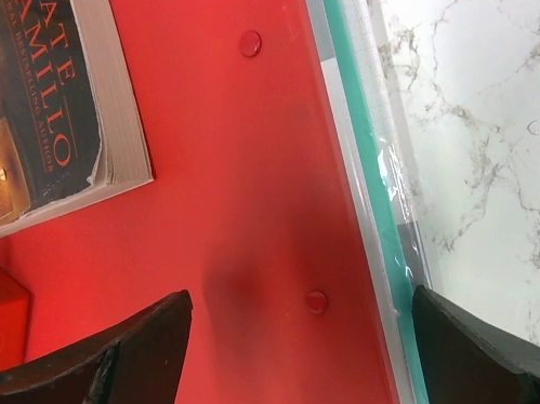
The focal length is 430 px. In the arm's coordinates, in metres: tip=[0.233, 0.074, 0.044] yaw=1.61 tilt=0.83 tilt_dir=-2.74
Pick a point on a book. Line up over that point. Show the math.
Book: pixel (50, 144)
Where the gripper would land: (308, 296)
Offset right in the image ~ -0.100 m
Offset up in the image ~ 0.058 m
Image right, in the arm's axes = (cos(yaw), sin(yaw)) = (cos(1.61), sin(1.61)) = (-0.039, 0.999)
Image up, in the arm's axes = (-sin(yaw), cos(yaw)) = (-0.999, -0.039)
Move = offset right * image right + offset up * image up = -0.100 * (-0.039, 0.999) + 0.058 * (-0.999, -0.039) = (-0.054, -0.102) m
New position = tip + move = (0.233, 0.074) + (-0.054, -0.102) = (0.179, -0.028) m
Distance to move = sqrt((-0.054)**2 + (-0.102)**2) = 0.115 m
Lined up before moving (within 0.02 m)? 0.115 >= 0.02, so no
